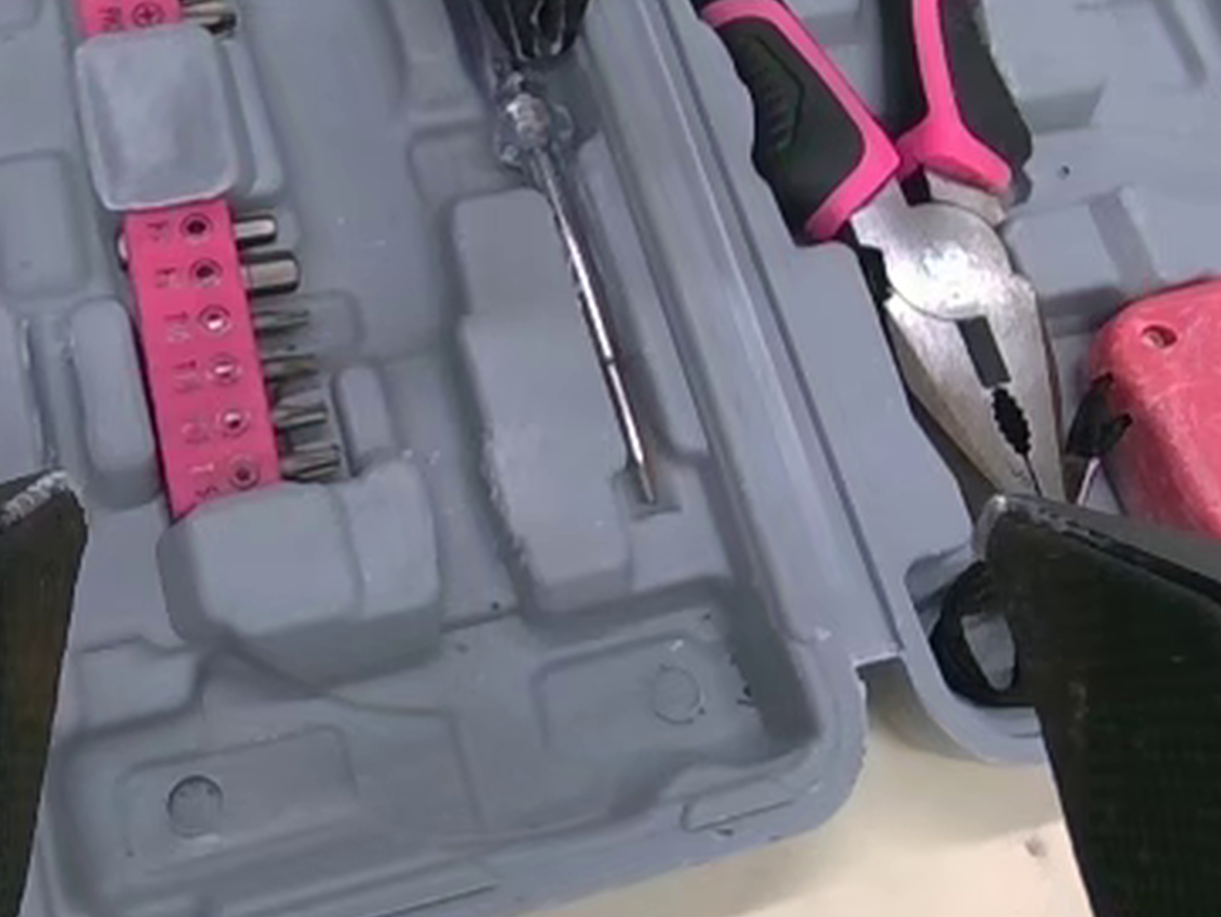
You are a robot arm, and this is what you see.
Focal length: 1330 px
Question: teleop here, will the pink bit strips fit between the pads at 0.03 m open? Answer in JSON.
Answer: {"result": true}

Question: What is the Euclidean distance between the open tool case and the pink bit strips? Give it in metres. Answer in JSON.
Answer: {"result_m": 0.067}

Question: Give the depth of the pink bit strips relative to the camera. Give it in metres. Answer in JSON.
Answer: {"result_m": 0.193}

